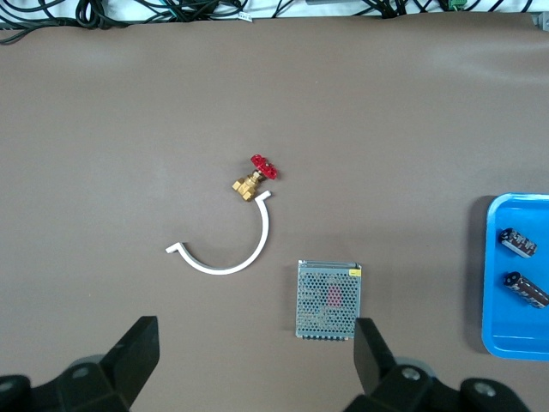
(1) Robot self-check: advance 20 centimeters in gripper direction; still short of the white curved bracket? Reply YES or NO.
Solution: YES
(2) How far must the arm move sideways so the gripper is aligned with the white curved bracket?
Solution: left: 15.2 centimeters
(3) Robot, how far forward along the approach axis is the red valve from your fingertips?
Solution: 38.2 centimeters
